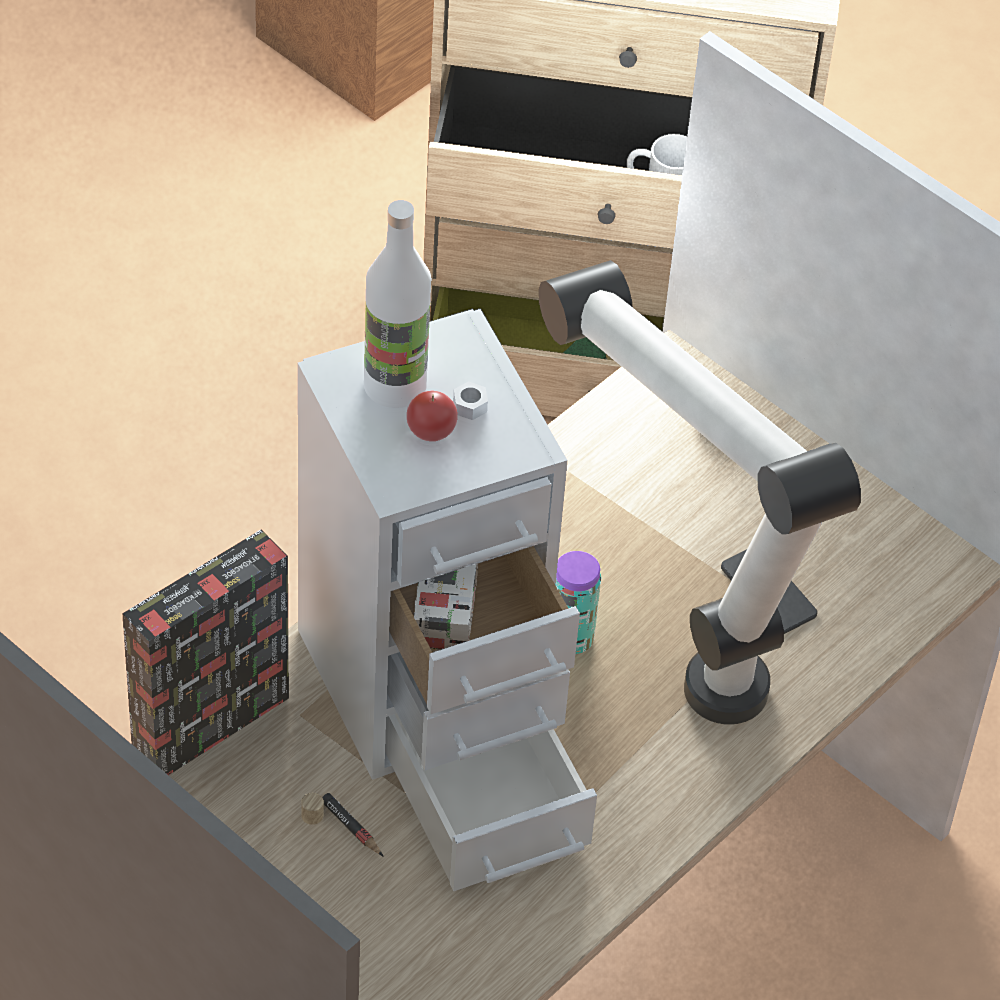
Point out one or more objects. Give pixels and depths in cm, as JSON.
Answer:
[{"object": "nut", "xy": [470, 393], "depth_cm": 393.1}, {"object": "box", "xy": [208, 653], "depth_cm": 409.2}]

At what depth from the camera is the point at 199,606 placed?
401.4 cm

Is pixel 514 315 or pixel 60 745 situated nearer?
pixel 60 745

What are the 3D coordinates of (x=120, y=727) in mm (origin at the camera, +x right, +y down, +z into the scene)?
(-588, 353, 5074)

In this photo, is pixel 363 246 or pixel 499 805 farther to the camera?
pixel 363 246

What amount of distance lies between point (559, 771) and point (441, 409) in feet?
1.862

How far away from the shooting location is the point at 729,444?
3.939 metres

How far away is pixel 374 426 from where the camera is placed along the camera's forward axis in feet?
12.806

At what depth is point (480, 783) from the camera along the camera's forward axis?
4.212 metres

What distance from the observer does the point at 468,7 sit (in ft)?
16.278

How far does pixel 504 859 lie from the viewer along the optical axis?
4.101 m

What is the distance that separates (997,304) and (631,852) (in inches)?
33.23

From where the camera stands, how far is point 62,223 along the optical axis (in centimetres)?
574.7

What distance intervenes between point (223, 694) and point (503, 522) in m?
0.505

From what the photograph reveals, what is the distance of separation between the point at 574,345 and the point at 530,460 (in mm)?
1677

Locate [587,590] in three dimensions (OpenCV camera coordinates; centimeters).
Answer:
(11.4, 11.8, 427.0)

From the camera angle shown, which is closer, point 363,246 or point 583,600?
point 583,600

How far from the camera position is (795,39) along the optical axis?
491.7 cm
